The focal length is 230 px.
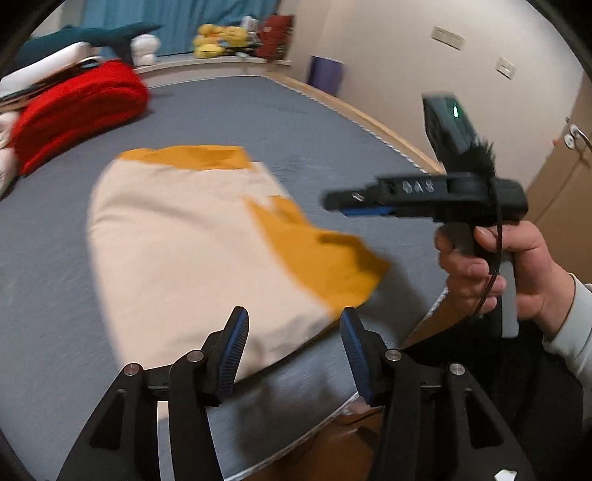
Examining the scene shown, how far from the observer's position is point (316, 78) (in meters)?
1.144

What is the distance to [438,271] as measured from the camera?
419 mm

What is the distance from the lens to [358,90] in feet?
3.672

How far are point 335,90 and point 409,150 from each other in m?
0.849

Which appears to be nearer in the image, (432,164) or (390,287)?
(390,287)

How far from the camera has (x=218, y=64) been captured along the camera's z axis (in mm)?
933

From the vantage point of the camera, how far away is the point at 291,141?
2.001 ft

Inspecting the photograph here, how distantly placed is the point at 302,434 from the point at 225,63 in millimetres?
1561

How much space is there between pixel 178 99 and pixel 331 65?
948 millimetres

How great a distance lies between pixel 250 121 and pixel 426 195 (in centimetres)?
68.8

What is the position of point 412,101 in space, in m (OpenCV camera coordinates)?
(0.642, -0.807, 0.920)

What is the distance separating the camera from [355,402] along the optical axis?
23.1cm

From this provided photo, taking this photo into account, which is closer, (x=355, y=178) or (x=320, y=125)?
(x=355, y=178)

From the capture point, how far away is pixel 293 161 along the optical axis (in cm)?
54.0

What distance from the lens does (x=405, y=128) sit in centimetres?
104.3

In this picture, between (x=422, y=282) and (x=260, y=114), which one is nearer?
(x=422, y=282)

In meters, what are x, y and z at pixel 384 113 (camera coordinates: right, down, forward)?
(0.532, -0.802, 1.087)

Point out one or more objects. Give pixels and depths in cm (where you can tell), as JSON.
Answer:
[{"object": "grey bed sheet", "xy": [296, 122], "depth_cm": 72.3}, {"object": "folded cream-and-mustard cotton garment", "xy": [192, 237]}]
